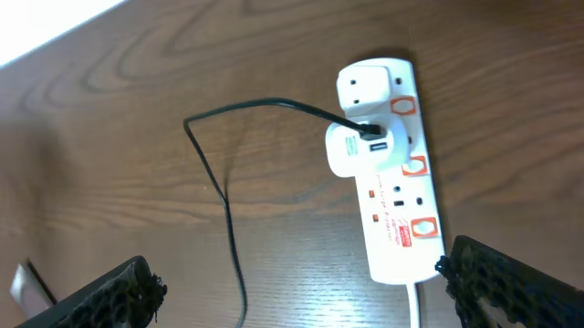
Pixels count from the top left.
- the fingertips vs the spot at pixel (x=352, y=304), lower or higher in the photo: higher
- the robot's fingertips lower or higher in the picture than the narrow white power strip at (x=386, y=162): lower
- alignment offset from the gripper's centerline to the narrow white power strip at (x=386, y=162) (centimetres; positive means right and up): +7.9, -3.1
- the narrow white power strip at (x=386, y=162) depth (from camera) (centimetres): 24.5
